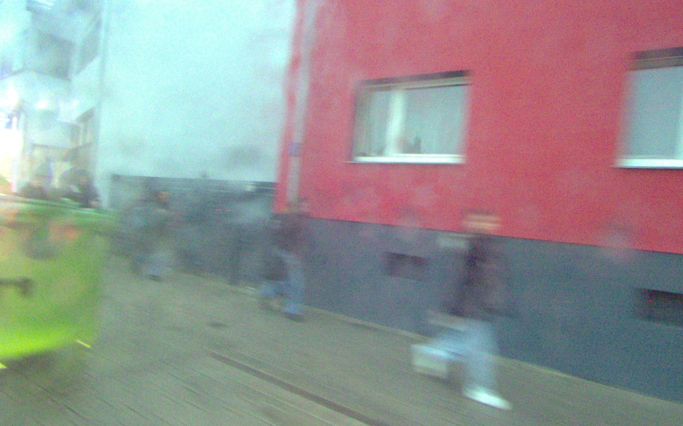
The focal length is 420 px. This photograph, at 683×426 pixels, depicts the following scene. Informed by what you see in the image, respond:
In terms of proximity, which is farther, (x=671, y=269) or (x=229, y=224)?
(x=229, y=224)

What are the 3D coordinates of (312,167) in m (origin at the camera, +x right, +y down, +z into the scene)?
(-0.46, -0.70, 6.87)

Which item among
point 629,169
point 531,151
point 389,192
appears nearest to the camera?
point 629,169

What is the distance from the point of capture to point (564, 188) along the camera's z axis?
4765 millimetres

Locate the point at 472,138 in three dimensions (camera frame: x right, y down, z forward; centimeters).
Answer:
(169, -92, 542)

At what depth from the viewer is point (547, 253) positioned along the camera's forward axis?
4.82m

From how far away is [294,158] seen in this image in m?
6.69

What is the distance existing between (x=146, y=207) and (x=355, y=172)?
150 inches

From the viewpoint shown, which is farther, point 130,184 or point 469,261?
point 130,184

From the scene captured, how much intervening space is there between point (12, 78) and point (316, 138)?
1345cm

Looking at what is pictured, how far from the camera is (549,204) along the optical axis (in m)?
4.84

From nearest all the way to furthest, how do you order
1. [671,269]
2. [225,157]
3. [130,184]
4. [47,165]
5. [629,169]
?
[671,269] → [629,169] → [130,184] → [225,157] → [47,165]

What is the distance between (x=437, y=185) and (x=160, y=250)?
503 centimetres

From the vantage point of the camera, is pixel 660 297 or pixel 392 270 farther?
pixel 392 270

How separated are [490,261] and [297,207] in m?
2.98

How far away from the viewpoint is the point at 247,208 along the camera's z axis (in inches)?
306

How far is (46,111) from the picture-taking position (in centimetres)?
1408

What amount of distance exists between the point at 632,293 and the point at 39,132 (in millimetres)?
16270

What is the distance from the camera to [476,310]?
11.7 ft

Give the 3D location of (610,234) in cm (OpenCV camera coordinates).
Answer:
(292, 22, 447)

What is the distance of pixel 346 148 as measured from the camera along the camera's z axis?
6527mm

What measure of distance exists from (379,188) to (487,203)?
61.8 inches

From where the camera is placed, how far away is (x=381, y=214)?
611cm
